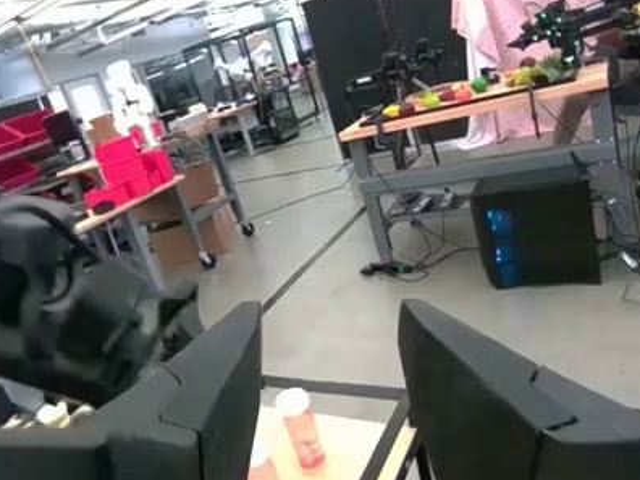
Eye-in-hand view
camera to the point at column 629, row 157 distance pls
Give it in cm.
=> 247.3 cm
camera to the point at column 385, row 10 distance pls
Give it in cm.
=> 359.6 cm
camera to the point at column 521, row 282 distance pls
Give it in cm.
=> 254.3 cm
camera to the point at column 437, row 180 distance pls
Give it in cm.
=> 282.9 cm
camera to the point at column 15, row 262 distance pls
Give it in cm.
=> 31.8 cm
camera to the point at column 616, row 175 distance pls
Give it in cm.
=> 239.0 cm
